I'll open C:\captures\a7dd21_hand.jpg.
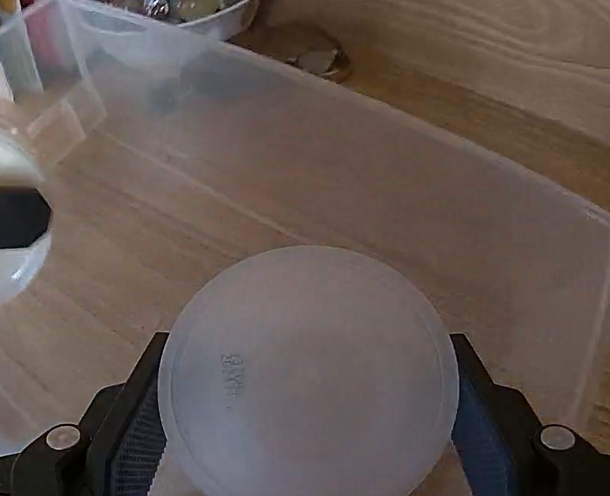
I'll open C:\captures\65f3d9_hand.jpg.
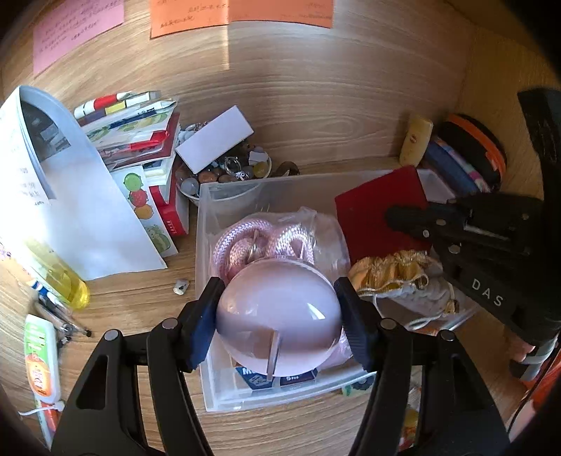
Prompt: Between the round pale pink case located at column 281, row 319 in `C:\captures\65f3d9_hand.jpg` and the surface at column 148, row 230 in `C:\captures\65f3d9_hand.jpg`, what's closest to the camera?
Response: round pale pink case located at column 281, row 319 in `C:\captures\65f3d9_hand.jpg`

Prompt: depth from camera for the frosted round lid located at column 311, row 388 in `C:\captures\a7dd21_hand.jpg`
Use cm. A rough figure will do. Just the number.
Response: 10

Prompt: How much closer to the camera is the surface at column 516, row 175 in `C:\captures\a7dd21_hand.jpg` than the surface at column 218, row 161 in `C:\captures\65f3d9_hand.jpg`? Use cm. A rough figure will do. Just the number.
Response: 8

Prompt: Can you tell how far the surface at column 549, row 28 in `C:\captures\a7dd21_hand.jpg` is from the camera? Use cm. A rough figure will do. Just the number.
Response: 20

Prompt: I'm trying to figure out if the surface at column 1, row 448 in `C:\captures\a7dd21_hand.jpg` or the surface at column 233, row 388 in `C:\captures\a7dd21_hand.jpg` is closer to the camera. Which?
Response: surface at column 233, row 388 in `C:\captures\a7dd21_hand.jpg`

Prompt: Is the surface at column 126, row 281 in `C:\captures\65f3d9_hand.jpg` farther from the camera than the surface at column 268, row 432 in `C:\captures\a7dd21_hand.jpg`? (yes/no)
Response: Yes.

